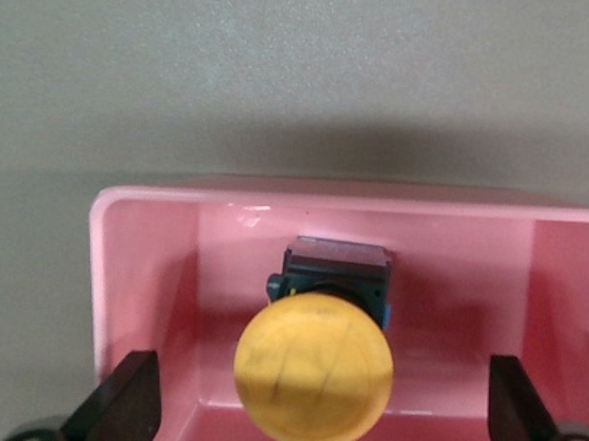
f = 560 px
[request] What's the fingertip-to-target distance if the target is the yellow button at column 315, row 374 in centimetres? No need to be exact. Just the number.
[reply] 3
